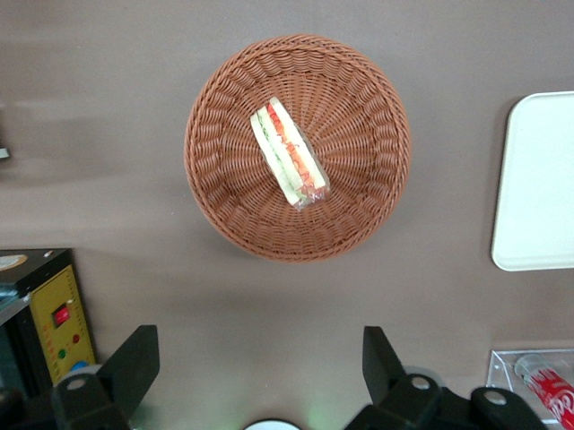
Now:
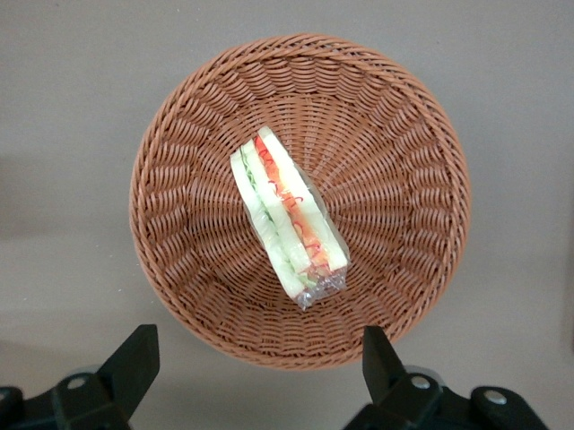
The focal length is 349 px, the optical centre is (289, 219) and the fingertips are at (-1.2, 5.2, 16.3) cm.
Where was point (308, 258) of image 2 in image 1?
[301, 181]
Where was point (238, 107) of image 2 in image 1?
[254, 83]
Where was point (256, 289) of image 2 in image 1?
[267, 211]
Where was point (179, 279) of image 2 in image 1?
[216, 203]
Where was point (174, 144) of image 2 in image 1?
[212, 109]
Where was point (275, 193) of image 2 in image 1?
[281, 142]
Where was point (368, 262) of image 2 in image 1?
[345, 192]
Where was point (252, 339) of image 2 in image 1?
[266, 243]
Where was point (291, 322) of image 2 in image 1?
[292, 234]
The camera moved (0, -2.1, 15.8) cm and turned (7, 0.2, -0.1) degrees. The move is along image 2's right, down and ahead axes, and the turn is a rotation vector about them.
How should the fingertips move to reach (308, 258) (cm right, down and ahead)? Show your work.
In image 1: (301, 181)
Lens distortion: small
Without the rotation = (301, 181) rotated by (-7, -0.2, 0.1) degrees = (300, 224)
Disparity in y = 224 − 258 = -34 px
Pixels from centre = 224 − 219 = 5 px
Depth = (focal length × move down − pixels from centre × move ahead) ÷ disparity = (349 × (-2.1) − 5 × 15.8) ÷ (-34) = (-732.9 − 79) ÷ (-34) = -811.9 ÷ (-34) = 23.9 cm
Right of the camera = (x − centre x) × depth ÷ focal length = (308 − 289) × 23.9 ÷ 349 = 1.3 cm
Down from the camera = (y − centre y) × depth ÷ focal length = (258 − 219) × 23.9 ÷ 349 = 2.7 cm
Offset = (right, down, depth) − fingertips = (1.3, 2.7, 23.9) − (-1.2, 5.2, 16.3) = (2.5, -2.5, 7.6) cm
Would the fingertips close on that exact spot? no
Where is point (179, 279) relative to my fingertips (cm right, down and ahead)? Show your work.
In image 1: (216, 203)
Lens distortion: small
Without the rotation = (216, 203) rotated by (-7, -0.2, 0.1) degrees = (215, 246)
Disparity in x = 215 − 179 = 36 px
Pixels from centre = 215 − 289 = -74 px
Depth = (focal length × move right − pixels from centre × move ahead) ÷ disparity = (349 × 0 − (-74) × 15.8) ÷ 36 = (0 − (-1169.2)) ÷ 36 = 1169.2 ÷ 36 = 32.5 cm
Right of the camera = (x − centre x) × depth ÷ focal length = (179 − 289) × 32.5 ÷ 349 = -10.2 cm
Down from the camera = (y − centre y) × depth ÷ focal length = (279 − 219) × 32.5 ÷ 349 = 5.6 cm
Offset = (right, down, depth) − fingertips = (-10.2, 5.6, 32.5) − (-1.2, 5.2, 16.3) = (-9.0, 0.4, 16.2) cm
Would the fingertips close on that exact spot? no
